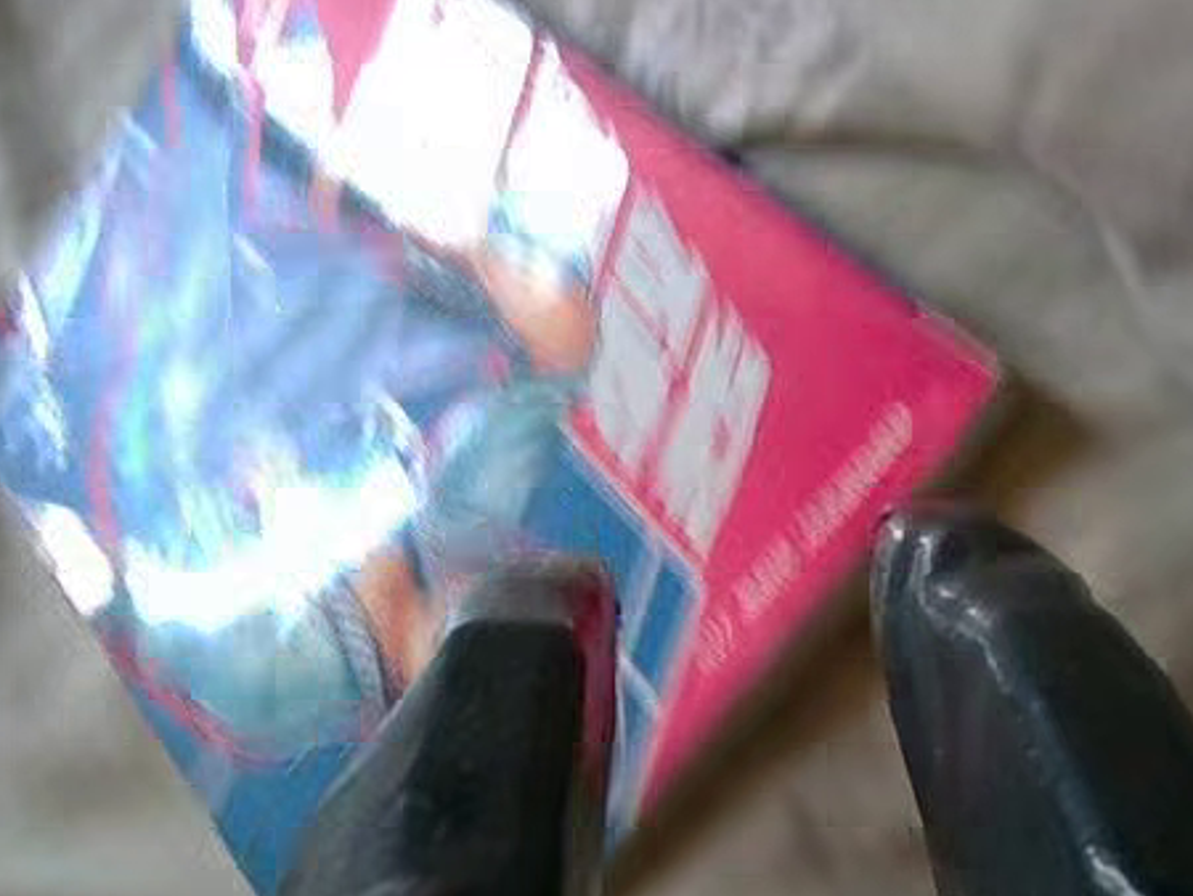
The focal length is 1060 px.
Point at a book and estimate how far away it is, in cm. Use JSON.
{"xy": [391, 311], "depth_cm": 20.4}
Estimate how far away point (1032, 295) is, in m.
0.156
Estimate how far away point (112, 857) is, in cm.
21.7
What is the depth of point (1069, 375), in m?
0.152
